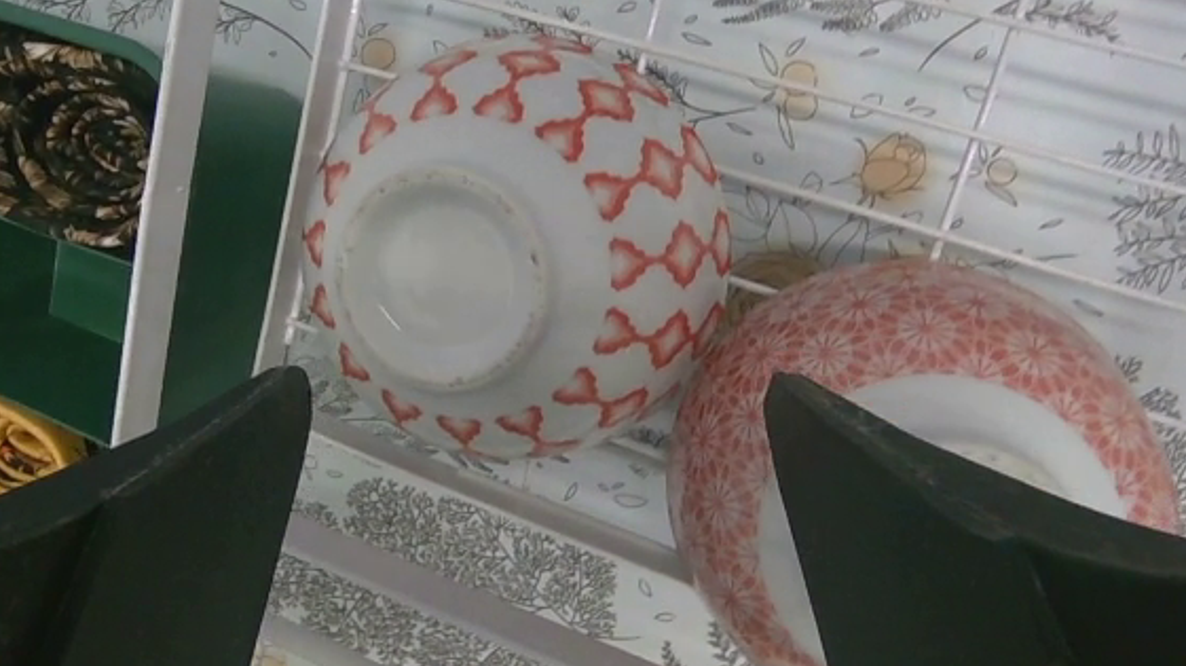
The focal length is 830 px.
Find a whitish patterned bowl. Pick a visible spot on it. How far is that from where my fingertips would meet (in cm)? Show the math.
Where the fingertips would meet: pixel (536, 391), depth ≈ 14.9 cm
Whitish patterned bowl: pixel (514, 267), depth ≈ 18.1 cm
Forward = object depth − fingertip depth = 18.1 − 14.9 = 3.2 cm
Right of the fingertips ≈ -0.5 cm
Down from the fingertips ≈ -2.3 cm
Total distance = √(forward² + right² + down²) = √(3.2² + (-0.5)² + (-2.3)²) = 4.0 cm
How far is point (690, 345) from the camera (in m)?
0.20
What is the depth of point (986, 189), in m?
0.24
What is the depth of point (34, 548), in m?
0.07
